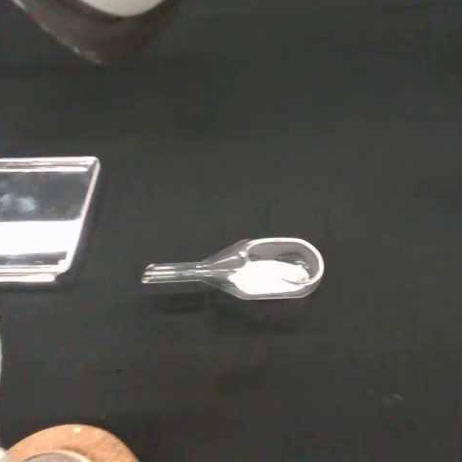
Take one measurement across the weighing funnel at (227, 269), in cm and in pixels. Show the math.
True size ≈ 10.9 cm
Opposite edges: (144, 271), (324, 267)
Size in the image = √((324 - 144)² + (271 - 267)²) = 180 px
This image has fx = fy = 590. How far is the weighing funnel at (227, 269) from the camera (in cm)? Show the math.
Depth = focal length · true size / size in the image = 590 · 10.9 / 180 = 35.7 cm
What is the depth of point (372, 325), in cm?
33.8
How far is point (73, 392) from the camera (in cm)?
32.3
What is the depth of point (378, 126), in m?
0.44
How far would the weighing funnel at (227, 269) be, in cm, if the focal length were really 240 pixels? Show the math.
Depth = focal length · true size / size in the image = 240 · 10.9 / 180 = 14.5 cm
